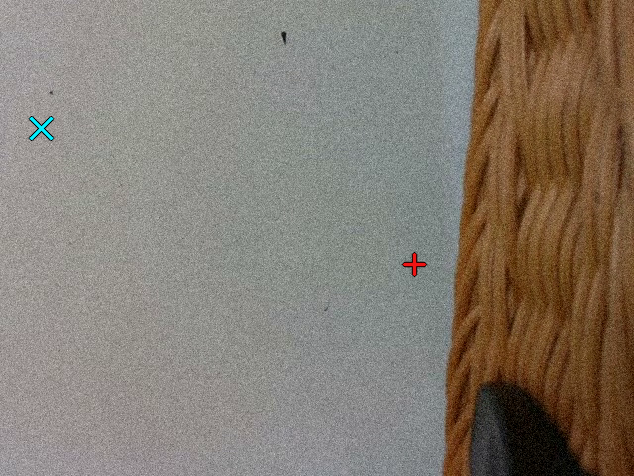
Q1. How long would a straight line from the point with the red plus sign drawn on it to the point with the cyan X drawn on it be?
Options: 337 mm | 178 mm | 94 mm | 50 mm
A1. 178 mm

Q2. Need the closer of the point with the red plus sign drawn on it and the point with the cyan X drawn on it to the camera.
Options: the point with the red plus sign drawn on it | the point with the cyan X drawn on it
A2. the point with the cyan X drawn on it

